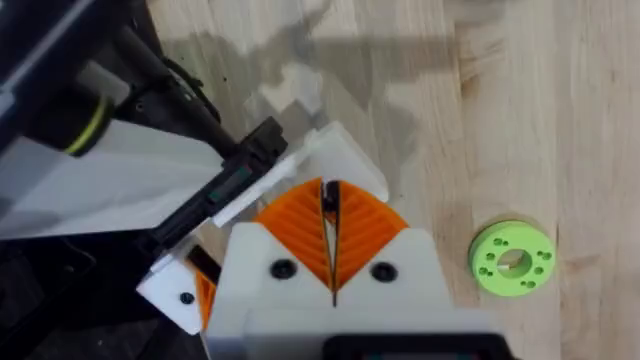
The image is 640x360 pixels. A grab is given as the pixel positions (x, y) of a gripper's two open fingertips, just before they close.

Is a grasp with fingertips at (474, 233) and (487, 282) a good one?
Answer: No

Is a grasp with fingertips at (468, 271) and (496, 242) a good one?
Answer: No

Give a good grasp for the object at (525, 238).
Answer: [[468, 282], [504, 257]]

